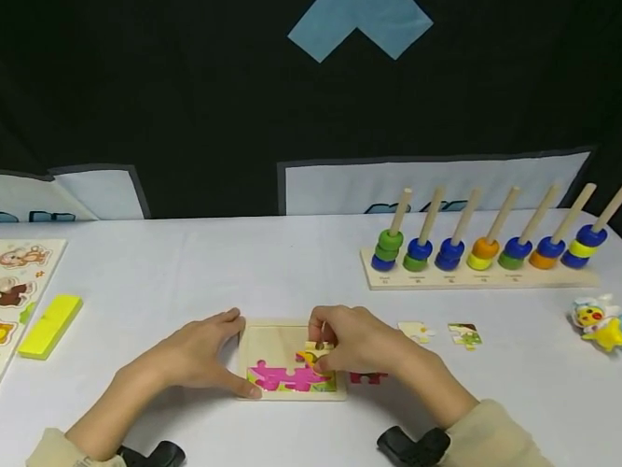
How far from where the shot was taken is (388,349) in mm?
380

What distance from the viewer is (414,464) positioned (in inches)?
14.57

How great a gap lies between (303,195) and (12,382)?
0.433 metres

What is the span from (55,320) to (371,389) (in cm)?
35.0

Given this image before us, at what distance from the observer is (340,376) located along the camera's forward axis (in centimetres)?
45.4

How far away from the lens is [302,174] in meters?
0.629

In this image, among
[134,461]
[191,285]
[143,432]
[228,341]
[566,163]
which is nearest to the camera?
[134,461]

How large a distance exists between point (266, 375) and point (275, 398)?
0.095ft

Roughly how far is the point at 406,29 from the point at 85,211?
0.475 meters

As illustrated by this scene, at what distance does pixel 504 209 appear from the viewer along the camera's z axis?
0.544 metres

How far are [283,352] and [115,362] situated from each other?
178 mm

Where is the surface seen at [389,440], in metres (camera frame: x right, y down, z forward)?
(0.069, 0.201, 0.388)

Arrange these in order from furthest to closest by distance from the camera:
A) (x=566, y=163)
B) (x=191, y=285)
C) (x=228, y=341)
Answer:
(x=566, y=163) > (x=191, y=285) > (x=228, y=341)

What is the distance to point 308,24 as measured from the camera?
48.1 cm

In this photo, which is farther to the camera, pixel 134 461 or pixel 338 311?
pixel 338 311

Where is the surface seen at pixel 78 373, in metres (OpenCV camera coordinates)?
(-0.238, 0.159, 0.433)

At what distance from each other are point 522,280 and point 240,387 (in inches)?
15.13

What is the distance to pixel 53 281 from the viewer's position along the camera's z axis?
534mm

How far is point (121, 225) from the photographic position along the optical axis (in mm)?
640

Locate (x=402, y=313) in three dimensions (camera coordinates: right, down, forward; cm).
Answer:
(10.6, 10.5, 53.6)

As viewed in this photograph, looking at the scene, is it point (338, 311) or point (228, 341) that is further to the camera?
point (228, 341)

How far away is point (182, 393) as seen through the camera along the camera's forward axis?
1.369 ft
